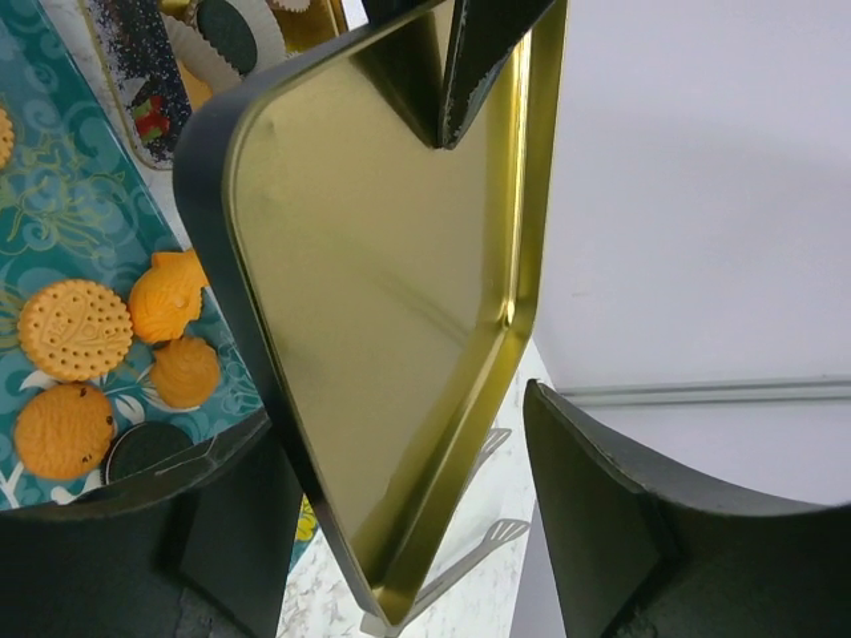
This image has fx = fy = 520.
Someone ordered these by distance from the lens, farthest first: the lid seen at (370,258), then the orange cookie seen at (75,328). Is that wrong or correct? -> Wrong.
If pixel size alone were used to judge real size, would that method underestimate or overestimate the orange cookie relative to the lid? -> Underestimate.
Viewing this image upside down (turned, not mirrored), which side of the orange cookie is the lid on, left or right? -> Left.
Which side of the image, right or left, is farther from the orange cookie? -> Right.
